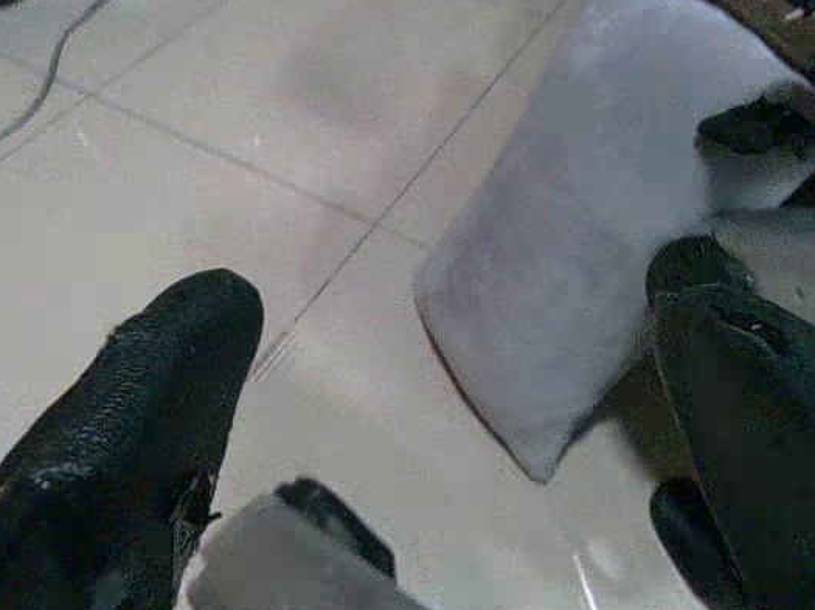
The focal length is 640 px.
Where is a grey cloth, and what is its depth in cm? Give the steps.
Pixel: (530, 295)
Endpoints: (447, 361), (745, 30)
Size in the image = sqrt((745 - 447)^2 + (361 - 30)^2) = 445 px
Real size: about 39.2 cm
Depth = focal length * real size / size in the image = 640 * 39.2 / 445 = 56.4 cm
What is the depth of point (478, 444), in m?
0.65
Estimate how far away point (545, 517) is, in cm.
60.3
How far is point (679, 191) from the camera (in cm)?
44.6
